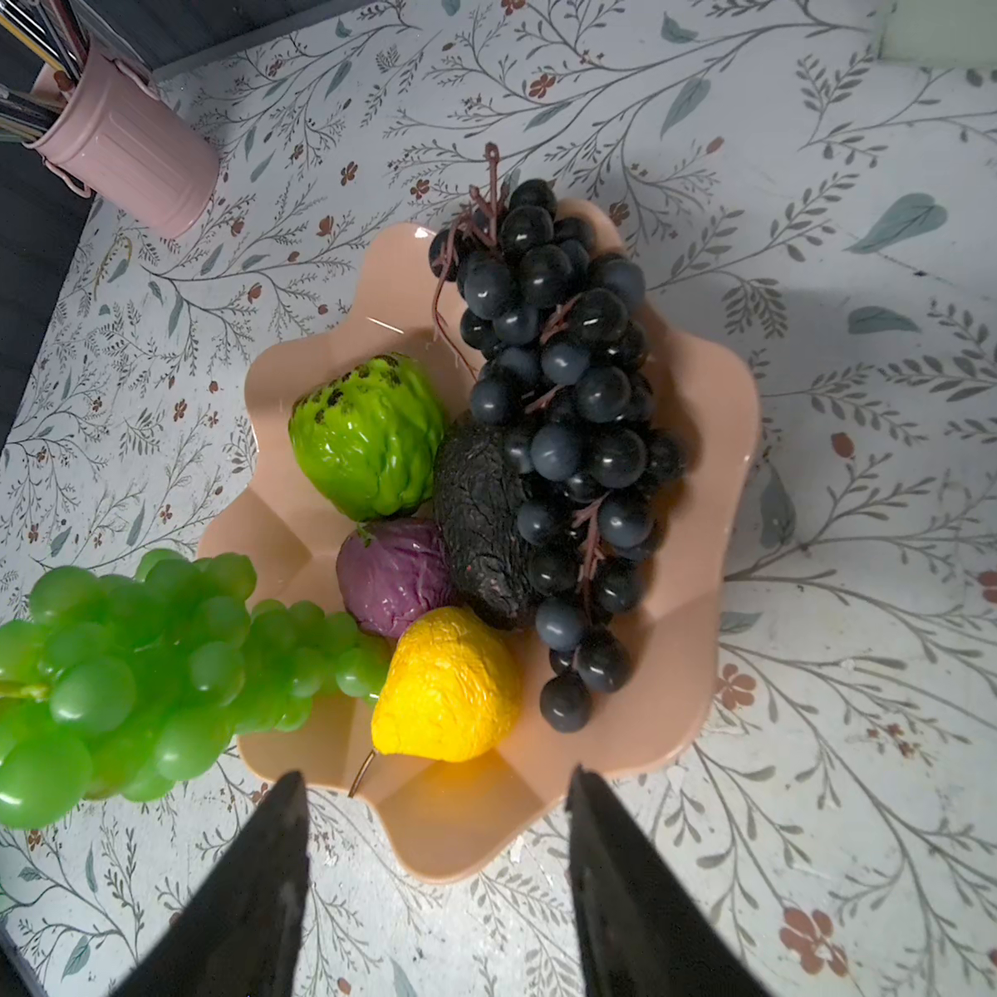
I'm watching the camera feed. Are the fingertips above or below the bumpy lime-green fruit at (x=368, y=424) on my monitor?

below

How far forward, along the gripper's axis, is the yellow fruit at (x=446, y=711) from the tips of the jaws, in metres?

roughly 0.083 m

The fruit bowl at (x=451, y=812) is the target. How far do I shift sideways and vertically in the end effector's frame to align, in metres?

right by 0.001 m, down by 0.099 m

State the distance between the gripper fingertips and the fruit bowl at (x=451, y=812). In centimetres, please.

roughly 12.0 cm

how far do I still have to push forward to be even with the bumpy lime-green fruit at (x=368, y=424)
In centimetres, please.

roughly 15.9 cm

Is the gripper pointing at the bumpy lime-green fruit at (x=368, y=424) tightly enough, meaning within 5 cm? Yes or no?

yes

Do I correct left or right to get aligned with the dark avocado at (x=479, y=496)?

right

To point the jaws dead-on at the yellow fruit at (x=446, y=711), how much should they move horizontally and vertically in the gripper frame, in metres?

left by 0.001 m, down by 0.067 m

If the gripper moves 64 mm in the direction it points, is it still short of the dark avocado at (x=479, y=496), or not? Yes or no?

yes

